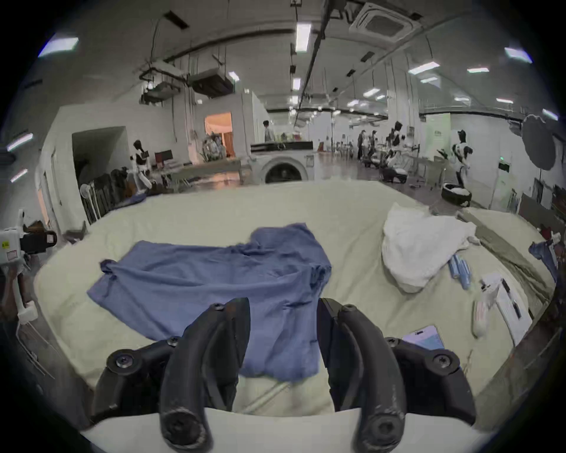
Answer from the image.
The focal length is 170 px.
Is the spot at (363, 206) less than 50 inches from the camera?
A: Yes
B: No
A
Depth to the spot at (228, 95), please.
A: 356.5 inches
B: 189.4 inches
B
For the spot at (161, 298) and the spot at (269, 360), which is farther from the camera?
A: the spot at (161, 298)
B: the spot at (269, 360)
A
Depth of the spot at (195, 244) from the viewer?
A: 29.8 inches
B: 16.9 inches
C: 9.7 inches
B
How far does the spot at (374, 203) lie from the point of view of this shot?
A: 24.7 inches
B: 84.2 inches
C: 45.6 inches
A
